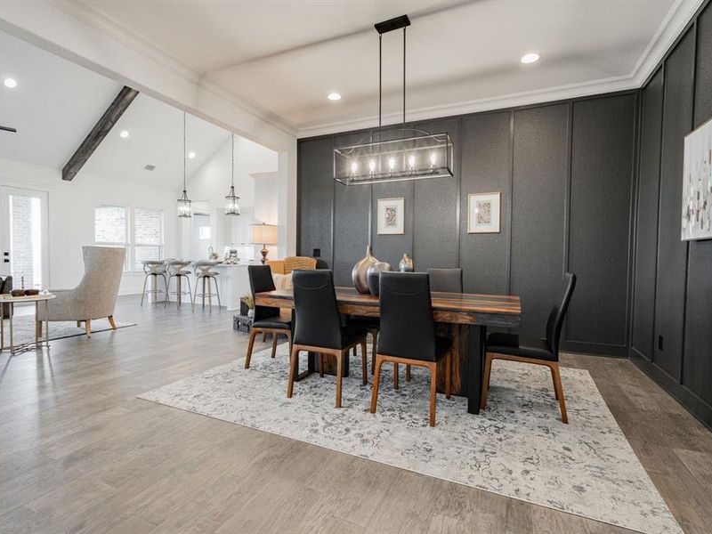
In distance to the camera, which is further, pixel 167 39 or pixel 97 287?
pixel 97 287

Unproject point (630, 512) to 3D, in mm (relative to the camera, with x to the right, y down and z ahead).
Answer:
(1155, 1033, 1565)

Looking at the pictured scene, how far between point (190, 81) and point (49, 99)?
4231 mm

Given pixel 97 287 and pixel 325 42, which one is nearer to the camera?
pixel 325 42

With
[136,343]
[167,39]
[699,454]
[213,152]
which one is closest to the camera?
[699,454]

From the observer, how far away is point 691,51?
2.75m

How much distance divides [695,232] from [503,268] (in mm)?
2041

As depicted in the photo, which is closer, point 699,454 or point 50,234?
point 699,454

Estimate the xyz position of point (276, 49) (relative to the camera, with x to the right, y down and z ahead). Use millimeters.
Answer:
(-756, -2058, 3454)

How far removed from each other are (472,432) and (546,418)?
59 cm

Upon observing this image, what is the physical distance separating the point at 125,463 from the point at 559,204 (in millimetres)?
4605

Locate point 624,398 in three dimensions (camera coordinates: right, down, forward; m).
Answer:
(2.07, 1.01, 2.87)

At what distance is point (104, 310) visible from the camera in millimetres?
4658

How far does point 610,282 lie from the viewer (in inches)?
160

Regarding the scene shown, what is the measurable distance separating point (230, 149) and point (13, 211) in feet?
14.9

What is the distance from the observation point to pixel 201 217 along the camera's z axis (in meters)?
10.0

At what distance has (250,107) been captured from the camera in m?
4.78

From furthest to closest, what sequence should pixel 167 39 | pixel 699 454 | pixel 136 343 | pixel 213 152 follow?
pixel 213 152
pixel 136 343
pixel 167 39
pixel 699 454

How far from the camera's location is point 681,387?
2742mm

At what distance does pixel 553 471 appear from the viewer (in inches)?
73.4

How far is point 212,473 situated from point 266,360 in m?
1.94

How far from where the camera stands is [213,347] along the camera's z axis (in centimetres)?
418

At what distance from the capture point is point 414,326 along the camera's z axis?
241cm
